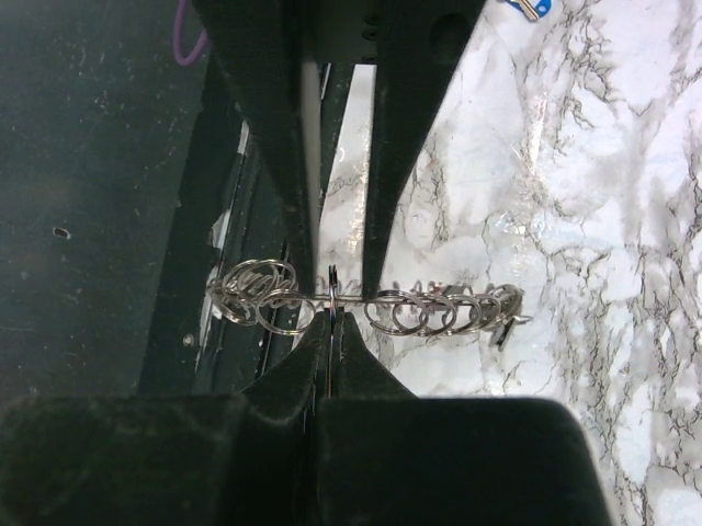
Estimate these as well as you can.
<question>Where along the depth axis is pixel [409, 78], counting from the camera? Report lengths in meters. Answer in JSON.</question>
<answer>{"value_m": 0.090}</answer>
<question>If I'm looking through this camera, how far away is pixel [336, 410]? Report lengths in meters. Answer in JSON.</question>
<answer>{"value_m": 0.037}</answer>
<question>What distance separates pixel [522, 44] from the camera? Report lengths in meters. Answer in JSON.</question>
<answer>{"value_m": 0.376}</answer>
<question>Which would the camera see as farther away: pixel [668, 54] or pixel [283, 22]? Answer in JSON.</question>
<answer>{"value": "pixel [668, 54]"}</answer>
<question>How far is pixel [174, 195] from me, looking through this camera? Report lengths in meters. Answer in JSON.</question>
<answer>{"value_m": 0.440}</answer>
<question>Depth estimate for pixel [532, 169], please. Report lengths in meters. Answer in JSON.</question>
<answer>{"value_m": 0.366}</answer>
